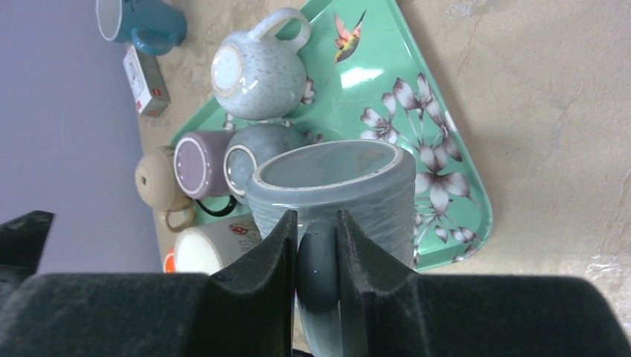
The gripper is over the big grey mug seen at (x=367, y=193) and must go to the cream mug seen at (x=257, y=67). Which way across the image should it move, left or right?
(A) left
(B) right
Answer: (A)
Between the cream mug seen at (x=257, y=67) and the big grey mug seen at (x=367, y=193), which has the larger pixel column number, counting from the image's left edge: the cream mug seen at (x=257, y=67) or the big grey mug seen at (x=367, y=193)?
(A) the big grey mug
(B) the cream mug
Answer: (A)
